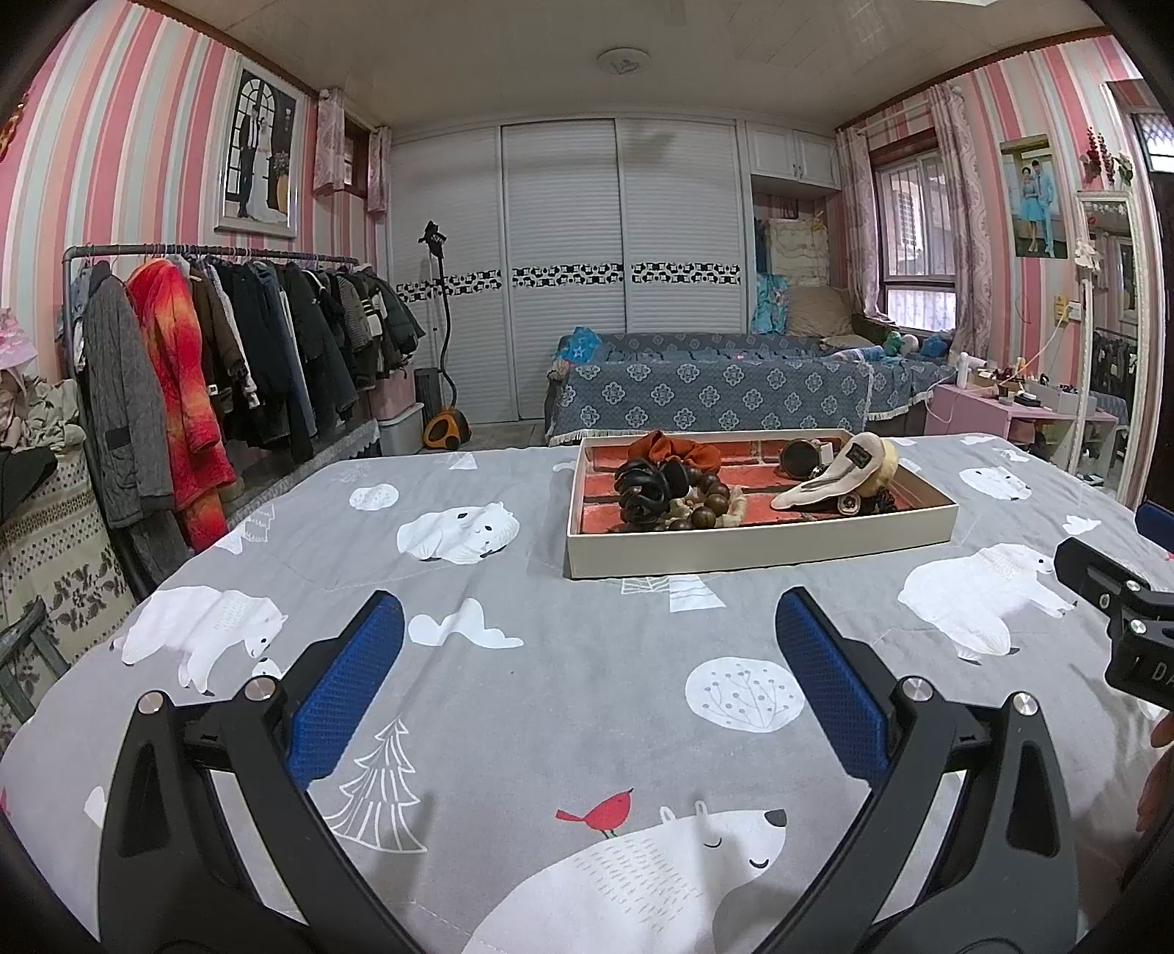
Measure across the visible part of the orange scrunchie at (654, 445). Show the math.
True span: about 9.1 cm
Edge pixels: (634, 443), (721, 458)
Span in the image = sqrt((721 - 634)^2 + (458 - 443)^2) = 88 px
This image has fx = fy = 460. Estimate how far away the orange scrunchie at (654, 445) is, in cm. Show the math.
Distance = focal length * true span / span in the image = 460 * 9.1 / 88 = 47.6 cm
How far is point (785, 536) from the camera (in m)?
0.298
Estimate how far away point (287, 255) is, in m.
1.647
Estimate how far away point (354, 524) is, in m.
0.400
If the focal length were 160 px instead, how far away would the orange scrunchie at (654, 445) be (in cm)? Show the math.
Distance = focal length * true span / span in the image = 160 * 9.1 / 88 = 16.5 cm
